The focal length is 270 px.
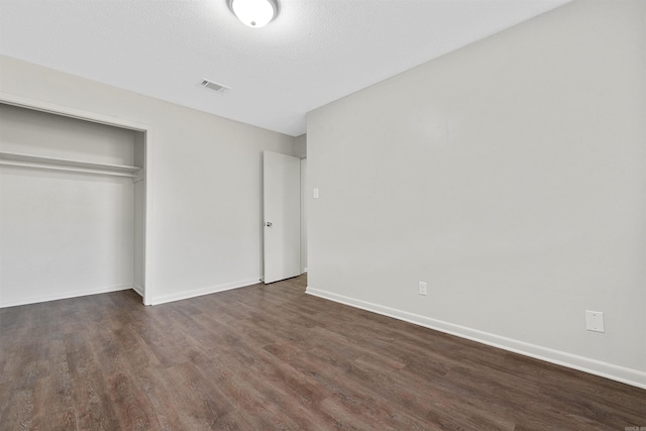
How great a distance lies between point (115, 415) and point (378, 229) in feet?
8.29

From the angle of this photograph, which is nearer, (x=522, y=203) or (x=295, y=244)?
(x=522, y=203)

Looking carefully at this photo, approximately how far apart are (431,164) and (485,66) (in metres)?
0.90

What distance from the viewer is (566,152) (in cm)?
189

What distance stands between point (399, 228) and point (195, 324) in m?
2.31

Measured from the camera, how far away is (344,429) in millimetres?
1331

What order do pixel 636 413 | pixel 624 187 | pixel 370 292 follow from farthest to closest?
pixel 370 292
pixel 624 187
pixel 636 413

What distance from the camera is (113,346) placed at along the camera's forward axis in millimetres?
2219

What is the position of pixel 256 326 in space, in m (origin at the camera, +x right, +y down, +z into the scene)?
(-0.65, 1.09, 2.64)

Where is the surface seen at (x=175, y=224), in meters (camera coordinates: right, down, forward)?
(-1.97, 0.12, 3.56)

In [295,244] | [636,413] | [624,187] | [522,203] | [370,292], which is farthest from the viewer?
[295,244]

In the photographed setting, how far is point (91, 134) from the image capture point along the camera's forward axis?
11.9ft

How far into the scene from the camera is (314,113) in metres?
3.77

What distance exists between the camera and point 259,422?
1390 millimetres

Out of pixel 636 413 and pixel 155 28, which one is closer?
pixel 636 413

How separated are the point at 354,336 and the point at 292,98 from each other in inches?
112

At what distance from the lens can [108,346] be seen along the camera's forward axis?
2221 mm

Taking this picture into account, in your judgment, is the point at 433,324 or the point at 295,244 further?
the point at 295,244

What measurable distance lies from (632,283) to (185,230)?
4313 millimetres

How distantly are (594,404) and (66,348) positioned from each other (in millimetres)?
3683

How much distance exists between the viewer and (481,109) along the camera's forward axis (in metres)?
2.29

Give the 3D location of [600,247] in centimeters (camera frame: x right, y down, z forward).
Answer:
(185, 22, 179)

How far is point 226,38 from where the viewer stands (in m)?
2.29
